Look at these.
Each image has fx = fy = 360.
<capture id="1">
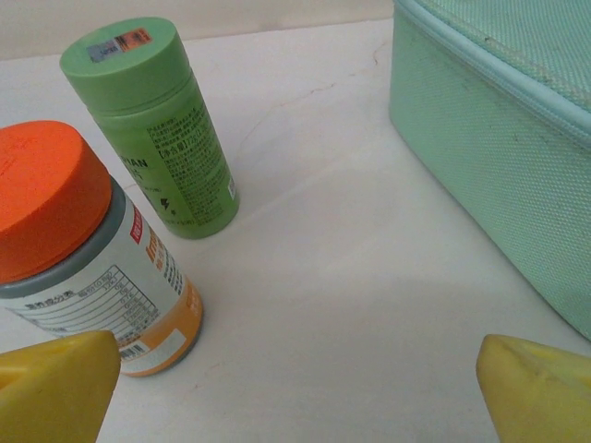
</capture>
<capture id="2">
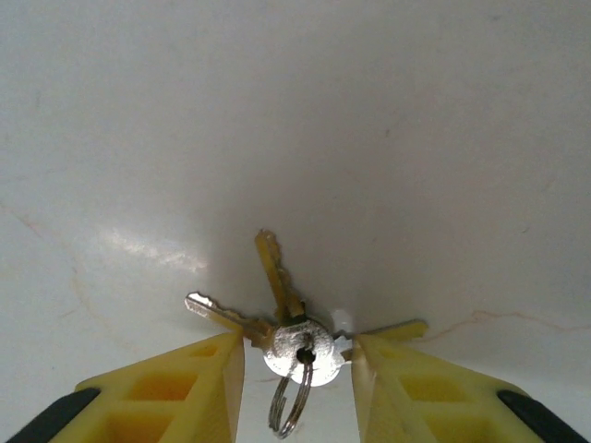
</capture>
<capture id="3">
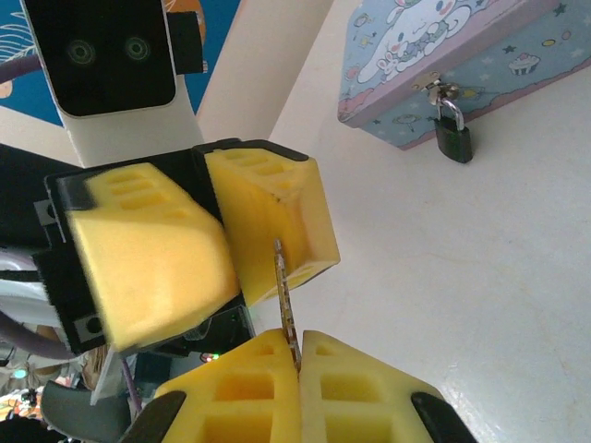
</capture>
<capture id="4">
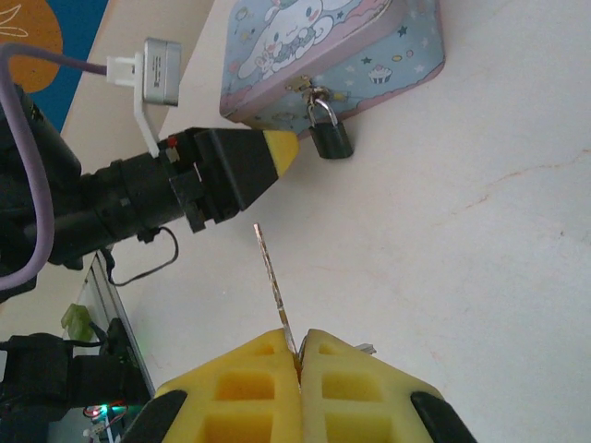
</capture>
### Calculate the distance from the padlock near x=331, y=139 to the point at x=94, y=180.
176 mm

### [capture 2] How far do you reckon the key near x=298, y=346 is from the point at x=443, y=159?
60 mm

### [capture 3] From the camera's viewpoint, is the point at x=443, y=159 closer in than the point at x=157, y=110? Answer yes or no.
no

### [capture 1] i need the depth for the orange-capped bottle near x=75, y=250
105 mm

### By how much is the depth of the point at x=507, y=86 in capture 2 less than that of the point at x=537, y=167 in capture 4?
124 mm

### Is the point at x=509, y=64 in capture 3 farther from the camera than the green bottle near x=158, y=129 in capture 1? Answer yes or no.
yes

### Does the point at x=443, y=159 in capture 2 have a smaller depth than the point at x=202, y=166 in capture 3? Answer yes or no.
yes

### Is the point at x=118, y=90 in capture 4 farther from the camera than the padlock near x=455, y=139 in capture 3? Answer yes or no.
yes

